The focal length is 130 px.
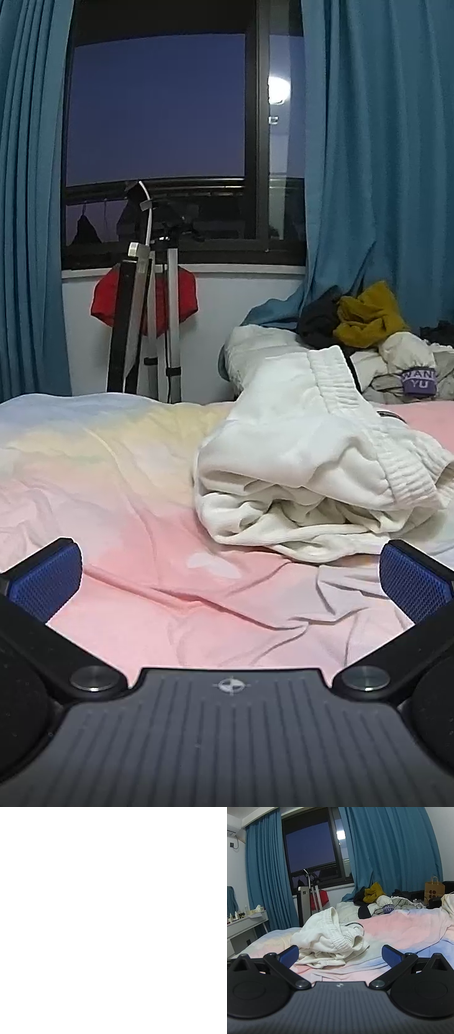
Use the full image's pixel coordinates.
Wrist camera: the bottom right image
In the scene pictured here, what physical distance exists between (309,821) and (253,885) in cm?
149.3

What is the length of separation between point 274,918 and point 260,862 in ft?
3.33

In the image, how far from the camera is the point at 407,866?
152.7cm

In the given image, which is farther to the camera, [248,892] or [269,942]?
[248,892]

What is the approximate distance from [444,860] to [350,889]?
5.036ft

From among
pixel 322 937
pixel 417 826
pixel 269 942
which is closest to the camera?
pixel 322 937

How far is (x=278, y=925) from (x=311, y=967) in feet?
5.98

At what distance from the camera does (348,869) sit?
1.88 m

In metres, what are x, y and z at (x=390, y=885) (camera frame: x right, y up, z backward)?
(0.686, 0.479, -1.639)

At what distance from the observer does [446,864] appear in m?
1.28

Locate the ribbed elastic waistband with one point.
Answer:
(340,941)

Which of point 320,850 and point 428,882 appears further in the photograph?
point 320,850

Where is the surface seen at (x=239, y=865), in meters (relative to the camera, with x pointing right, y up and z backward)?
(-1.789, 0.952, -1.640)

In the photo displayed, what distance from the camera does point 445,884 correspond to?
1.19 m

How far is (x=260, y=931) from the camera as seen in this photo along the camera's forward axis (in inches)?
79.40

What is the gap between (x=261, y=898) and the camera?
6.277ft

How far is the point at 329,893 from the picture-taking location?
1848 mm

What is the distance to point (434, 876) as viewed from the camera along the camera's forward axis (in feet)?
4.87
